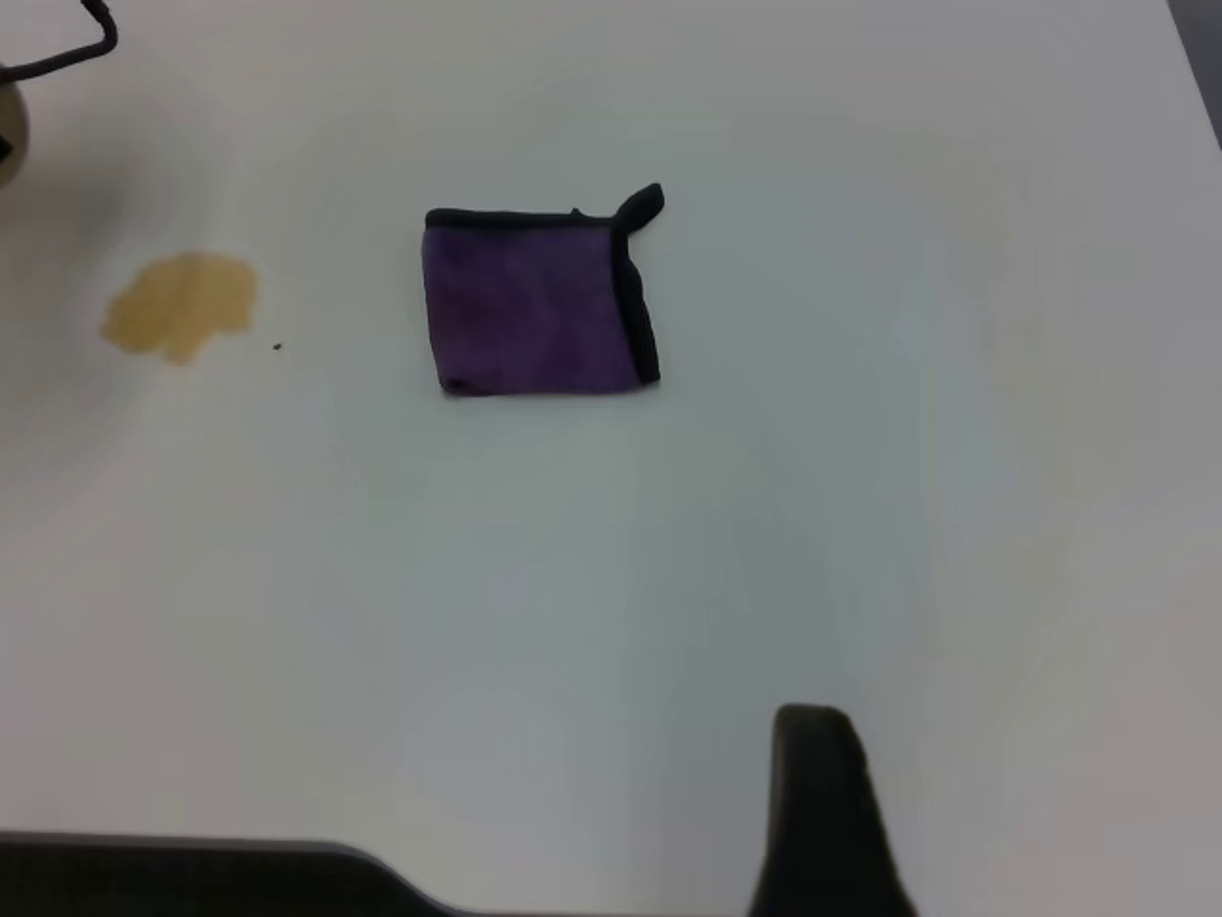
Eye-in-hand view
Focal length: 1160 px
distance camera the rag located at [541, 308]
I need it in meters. 0.596
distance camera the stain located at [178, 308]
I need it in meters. 0.605
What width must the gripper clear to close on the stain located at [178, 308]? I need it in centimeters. 7.0
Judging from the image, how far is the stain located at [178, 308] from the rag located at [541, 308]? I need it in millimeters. 188
